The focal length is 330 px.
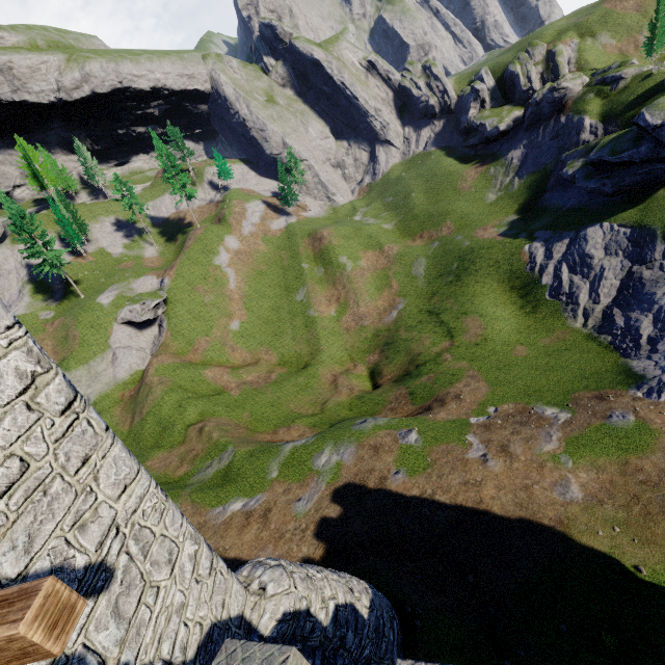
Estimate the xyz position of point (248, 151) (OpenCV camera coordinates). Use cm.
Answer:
(-1891, -4100, 7519)

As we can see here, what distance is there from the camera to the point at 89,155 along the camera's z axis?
211ft

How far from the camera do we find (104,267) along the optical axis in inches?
2313

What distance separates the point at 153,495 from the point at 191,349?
44287 millimetres

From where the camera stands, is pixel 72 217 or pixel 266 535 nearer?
pixel 266 535

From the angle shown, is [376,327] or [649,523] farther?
[376,327]

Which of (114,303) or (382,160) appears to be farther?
(382,160)

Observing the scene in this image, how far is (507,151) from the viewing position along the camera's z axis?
56531 millimetres

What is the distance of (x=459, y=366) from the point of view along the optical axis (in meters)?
34.6

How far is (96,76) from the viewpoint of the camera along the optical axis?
60.8 m

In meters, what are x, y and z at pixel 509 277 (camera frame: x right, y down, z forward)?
(22.15, -6.82, 41.56)

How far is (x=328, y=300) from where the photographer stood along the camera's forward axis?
171 ft

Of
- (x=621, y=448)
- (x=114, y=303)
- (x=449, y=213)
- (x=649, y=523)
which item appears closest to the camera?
(x=649, y=523)

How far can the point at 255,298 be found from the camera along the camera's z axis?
178ft

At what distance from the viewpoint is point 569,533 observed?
16562mm

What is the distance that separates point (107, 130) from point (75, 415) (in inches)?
3363

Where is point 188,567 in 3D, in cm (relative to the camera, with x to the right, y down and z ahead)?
(-298, 487, 688)

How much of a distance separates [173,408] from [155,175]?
200 feet

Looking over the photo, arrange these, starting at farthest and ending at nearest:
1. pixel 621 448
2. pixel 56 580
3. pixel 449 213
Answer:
pixel 449 213
pixel 621 448
pixel 56 580

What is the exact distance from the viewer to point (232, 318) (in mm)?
51531

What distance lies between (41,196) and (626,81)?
101307mm

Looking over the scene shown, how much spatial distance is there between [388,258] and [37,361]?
173ft

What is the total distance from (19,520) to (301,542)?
1952cm
